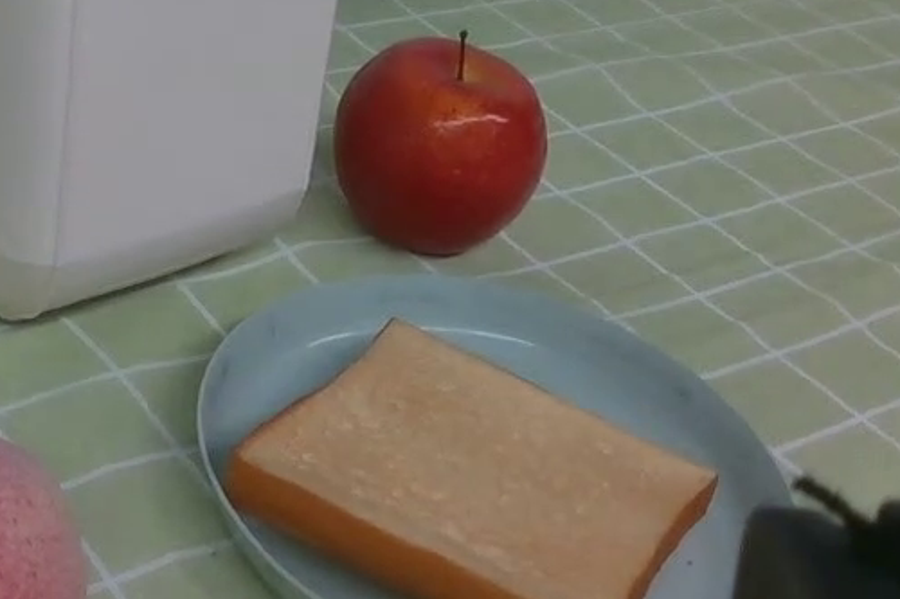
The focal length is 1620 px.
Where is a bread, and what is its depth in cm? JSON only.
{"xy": [497, 504], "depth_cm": 44.8}
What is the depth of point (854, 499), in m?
0.544
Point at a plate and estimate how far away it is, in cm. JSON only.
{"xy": [521, 330], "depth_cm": 56.7}
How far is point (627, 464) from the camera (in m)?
0.474
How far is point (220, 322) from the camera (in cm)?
55.7
